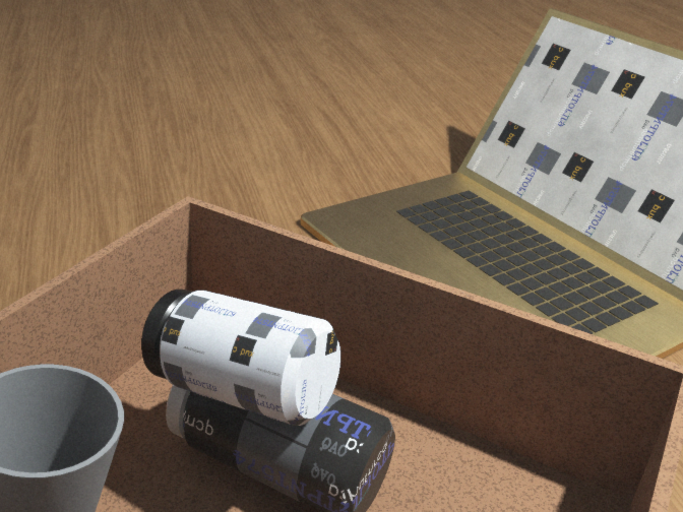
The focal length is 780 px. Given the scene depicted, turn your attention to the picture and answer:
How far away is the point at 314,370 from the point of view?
1.499 ft

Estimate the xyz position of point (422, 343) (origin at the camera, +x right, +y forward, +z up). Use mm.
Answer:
(60, 583, -66)

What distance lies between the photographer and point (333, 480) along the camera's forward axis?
0.479 metres

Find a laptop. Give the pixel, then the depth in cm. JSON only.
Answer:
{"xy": [591, 192], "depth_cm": 85.0}

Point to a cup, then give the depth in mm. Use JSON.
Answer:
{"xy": [40, 439], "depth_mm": 447}

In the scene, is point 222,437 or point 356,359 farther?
point 356,359

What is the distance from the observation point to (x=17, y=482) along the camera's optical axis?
36.7 centimetres

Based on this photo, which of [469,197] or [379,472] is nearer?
[379,472]

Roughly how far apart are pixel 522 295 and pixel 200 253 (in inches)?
12.24

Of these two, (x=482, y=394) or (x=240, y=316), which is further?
(x=482, y=394)

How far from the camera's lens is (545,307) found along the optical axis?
0.735 metres

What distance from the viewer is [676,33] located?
1668mm

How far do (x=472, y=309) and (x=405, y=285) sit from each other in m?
0.051

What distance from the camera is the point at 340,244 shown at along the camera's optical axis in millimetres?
806

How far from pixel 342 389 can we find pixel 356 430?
0.459 feet

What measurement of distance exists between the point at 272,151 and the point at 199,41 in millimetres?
487

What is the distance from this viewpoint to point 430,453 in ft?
1.896

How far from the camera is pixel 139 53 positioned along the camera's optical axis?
4.320ft

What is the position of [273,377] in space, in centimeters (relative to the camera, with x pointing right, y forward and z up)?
(-3.8, 43.9, -6.9)

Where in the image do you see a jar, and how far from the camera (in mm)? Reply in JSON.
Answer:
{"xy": [291, 456], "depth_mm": 491}
